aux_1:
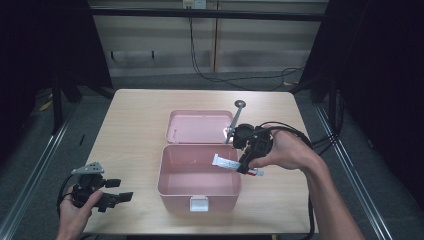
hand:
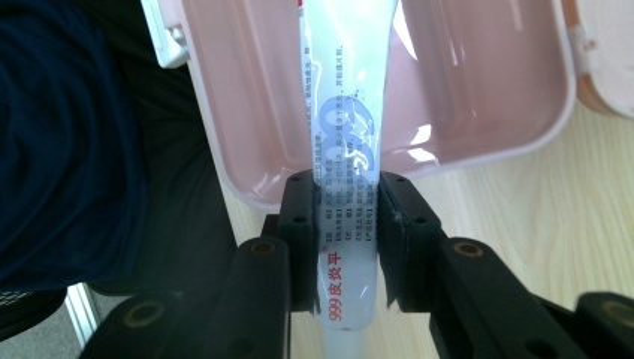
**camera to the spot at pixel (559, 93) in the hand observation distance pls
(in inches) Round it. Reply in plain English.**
Its depth is about 5 inches.

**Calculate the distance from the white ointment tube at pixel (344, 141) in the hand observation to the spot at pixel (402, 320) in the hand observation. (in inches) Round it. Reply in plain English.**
About 10 inches, straight-line.

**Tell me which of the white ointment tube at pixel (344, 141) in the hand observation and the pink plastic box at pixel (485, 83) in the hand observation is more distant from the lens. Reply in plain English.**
That's the pink plastic box.

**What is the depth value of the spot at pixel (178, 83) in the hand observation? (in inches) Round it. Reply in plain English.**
The camera is 14 inches from the spot at pixel (178, 83) in the hand observation.

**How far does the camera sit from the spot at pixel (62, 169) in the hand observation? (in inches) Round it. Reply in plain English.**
12 inches, roughly.

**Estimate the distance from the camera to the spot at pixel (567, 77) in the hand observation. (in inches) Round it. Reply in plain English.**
5 inches from the camera.

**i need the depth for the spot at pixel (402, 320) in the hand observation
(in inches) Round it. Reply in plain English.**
I'd estimate 11 inches.

